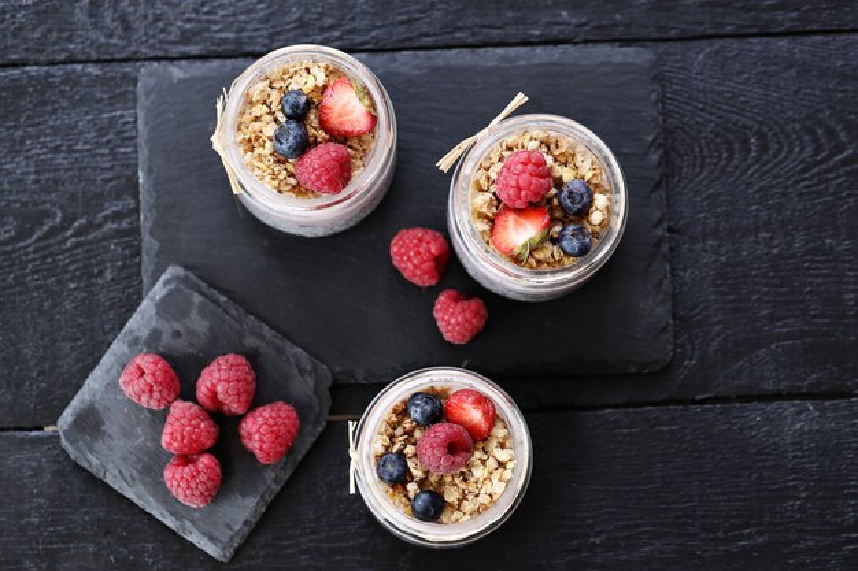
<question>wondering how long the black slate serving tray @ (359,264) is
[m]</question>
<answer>About 0.231m.</answer>
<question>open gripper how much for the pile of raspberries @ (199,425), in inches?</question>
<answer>About 3.1in.</answer>
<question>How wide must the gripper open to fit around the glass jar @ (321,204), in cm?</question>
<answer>About 8.0cm.</answer>
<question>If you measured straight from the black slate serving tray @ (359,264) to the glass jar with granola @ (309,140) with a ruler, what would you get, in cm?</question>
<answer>About 7.3cm.</answer>
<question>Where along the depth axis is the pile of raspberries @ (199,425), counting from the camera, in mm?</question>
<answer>About 634mm.</answer>
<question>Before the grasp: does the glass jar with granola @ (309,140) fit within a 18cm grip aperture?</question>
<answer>Yes.</answer>
